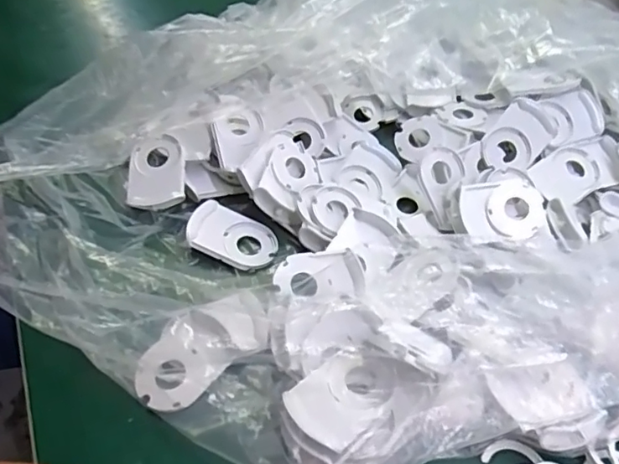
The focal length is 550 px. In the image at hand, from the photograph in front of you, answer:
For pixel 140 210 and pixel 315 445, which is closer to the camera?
pixel 315 445

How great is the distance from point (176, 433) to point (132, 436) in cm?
3.2

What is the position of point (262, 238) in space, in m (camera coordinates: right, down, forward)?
(-0.045, 0.006, 0.531)

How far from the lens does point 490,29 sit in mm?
620

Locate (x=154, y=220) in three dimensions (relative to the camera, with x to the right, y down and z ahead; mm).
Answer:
(-149, -11, 527)

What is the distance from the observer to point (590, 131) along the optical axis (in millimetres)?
605

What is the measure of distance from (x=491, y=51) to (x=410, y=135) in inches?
5.33

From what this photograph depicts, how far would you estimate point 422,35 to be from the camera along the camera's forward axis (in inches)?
24.21

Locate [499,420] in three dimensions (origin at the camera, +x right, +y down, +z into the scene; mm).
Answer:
(132, 131, 380)

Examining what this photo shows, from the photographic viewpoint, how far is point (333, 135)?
611mm

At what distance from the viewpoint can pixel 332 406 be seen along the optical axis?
38.8 cm

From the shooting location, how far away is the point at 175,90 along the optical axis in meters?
0.62

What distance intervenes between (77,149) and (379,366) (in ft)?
1.11

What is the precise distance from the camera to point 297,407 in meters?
0.39

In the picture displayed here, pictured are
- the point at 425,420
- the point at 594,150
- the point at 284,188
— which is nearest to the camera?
the point at 425,420

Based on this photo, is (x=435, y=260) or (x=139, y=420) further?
(x=435, y=260)

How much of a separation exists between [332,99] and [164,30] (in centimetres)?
19.2

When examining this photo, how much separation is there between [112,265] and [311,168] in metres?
0.22

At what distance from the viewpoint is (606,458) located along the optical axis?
407mm

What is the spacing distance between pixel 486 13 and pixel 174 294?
0.48m

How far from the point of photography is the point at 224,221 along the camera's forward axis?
0.53m

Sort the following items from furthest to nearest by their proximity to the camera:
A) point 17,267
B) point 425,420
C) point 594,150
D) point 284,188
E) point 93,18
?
point 93,18
point 594,150
point 284,188
point 17,267
point 425,420

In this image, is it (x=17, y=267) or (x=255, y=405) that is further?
(x=17, y=267)
